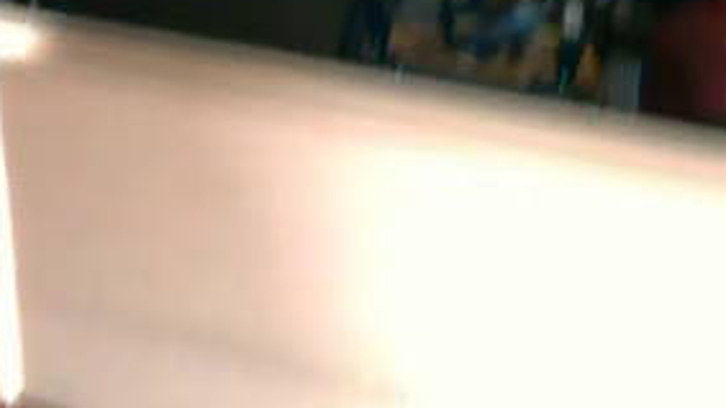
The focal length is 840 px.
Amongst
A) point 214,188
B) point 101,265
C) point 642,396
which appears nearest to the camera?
point 642,396

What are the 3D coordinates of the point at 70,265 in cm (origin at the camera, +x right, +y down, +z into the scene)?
(-27.8, 5.8, 80.9)

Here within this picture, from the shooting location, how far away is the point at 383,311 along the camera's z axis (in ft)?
2.29

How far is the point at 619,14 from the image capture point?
1411mm

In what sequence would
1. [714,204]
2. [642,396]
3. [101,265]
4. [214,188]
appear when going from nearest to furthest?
1. [714,204]
2. [642,396]
3. [214,188]
4. [101,265]

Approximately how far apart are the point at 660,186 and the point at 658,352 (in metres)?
0.13

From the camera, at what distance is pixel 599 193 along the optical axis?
0.60 m

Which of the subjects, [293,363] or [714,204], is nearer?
[714,204]

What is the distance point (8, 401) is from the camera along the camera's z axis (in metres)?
0.90

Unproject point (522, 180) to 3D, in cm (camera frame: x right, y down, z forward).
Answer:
(11.9, -1.7, 61.8)

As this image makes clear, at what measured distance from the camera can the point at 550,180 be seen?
2.004 ft

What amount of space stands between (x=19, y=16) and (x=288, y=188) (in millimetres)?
320

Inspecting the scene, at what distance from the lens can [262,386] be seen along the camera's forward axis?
0.77 m

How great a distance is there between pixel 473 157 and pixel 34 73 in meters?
0.41

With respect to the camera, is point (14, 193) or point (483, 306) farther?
point (14, 193)

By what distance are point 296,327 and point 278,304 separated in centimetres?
2.6

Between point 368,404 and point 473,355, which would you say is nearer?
point 473,355

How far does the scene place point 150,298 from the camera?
78.7 centimetres

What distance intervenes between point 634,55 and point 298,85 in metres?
0.93

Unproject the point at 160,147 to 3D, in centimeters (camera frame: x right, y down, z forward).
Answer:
(-17.5, -4.9, 72.9)

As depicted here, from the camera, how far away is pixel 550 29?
1461 mm

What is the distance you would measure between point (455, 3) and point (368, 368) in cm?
94.7

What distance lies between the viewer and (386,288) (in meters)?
0.69
